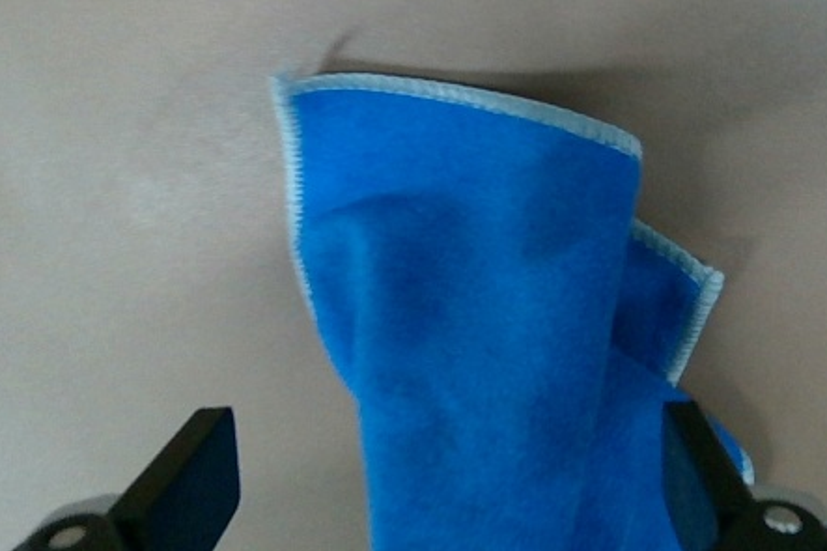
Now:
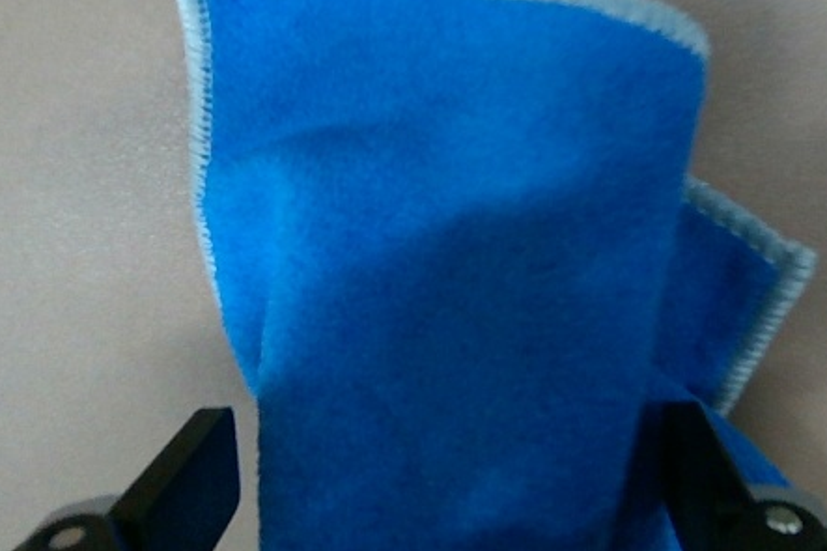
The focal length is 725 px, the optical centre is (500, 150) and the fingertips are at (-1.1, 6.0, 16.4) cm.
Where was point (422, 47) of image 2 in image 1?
[450, 142]
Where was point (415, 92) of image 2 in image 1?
[447, 172]
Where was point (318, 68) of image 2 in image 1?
[377, 154]
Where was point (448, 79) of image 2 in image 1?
[470, 165]
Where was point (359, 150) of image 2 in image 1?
[411, 214]
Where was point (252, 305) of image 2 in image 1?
[340, 317]
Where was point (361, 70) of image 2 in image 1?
[408, 155]
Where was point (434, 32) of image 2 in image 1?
[458, 132]
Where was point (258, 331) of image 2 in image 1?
[349, 338]
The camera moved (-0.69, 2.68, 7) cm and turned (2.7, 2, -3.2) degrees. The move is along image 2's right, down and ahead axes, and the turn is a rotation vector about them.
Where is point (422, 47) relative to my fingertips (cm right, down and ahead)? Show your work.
Same point in image 1: (450, 142)
Lens distortion: small
With the camera's turn undone = (450, 142) rotated by (-2.7, -2, 3.2) degrees = (424, 173)
Shift in y = 173 - 47 = 126 px
Pixels from centre = 173 - 150 = 23 px
Depth = (focal length * move down - pixels from centre * move ahead) / shift = (725 * 2.68 - 23 * 7) / 126 = (1943 - 161) / 126 = 1782 / 126 = 14.1 cm
Right of the camera = (x - centre x) * depth / focal length = (422 - 500) * 14.1 / 725 = -1.5 cm
Down from the camera = (y - centre y) * depth / focal length = (47 - 150) * 14.1 / 725 = -2.0 cm
Offset = (right, down, depth) - fingertips = (-1.5, -2.0, 14.1) - (-1.1, 6.0, 16.4) = (-0.4, -8.0, -2.3) cm
Between the fingers? no
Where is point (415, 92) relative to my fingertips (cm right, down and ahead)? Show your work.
Same point in image 1: (447, 172)
Lens distortion: small
With the camera's turn undone = (447, 172) rotated by (-2.7, -2, 3.2) degrees = (419, 203)
Shift in y = 203 - 92 = 111 px
Pixels from centre = 203 - 150 = 53 px
Depth = (focal length * move down - pixels from centre * move ahead) / shift = (725 * 2.68 - 53 * 7) / 111 = (1943 - 371) / 111 = 1572 / 111 = 14.2 cm
Right of the camera = (x - centre x) * depth / focal length = (415 - 500) * 14.2 / 725 = -1.7 cm
Down from the camera = (y - centre y) * depth / focal length = (92 - 150) * 14.2 / 725 = -1.1 cm
Offset = (right, down, depth) - fingertips = (-1.7, -1.1, 14.2) - (-1.1, 6.0, 16.4) = (-0.6, -7.1, -2.2) cm
Between the fingers? no
